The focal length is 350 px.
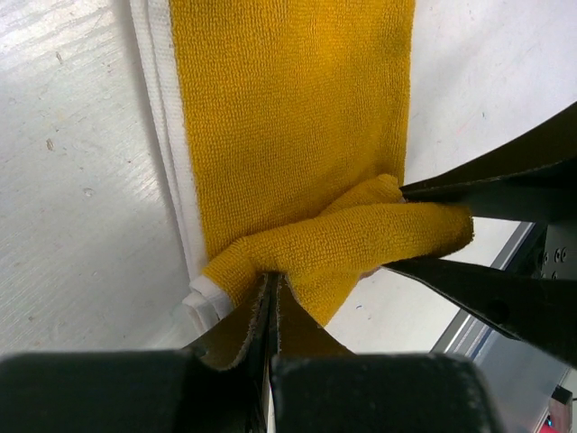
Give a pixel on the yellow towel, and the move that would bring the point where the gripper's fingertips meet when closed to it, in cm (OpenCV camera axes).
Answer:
(288, 118), offset (0.6, -6.6, -0.2)

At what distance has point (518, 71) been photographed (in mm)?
292

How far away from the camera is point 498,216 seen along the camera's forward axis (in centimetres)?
16.8

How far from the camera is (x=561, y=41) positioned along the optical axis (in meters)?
0.33

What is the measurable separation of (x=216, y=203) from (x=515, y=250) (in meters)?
0.37

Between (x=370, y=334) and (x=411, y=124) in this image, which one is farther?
(x=370, y=334)

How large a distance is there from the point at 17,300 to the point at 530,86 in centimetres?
39.1

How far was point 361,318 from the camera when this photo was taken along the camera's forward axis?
0.792 ft

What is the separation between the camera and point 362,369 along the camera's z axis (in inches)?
1.30

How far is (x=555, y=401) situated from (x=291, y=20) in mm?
873

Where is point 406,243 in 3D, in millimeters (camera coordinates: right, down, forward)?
(46, 10, 145)

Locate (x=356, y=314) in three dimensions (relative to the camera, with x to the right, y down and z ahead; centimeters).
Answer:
(4.2, 6.4, 23.7)

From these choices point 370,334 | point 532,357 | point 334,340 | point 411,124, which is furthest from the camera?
point 532,357

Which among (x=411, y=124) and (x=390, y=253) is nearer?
(x=390, y=253)

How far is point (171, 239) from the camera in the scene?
5.68 inches

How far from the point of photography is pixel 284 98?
0.467ft

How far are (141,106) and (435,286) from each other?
5.13 inches

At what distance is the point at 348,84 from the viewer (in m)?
0.16
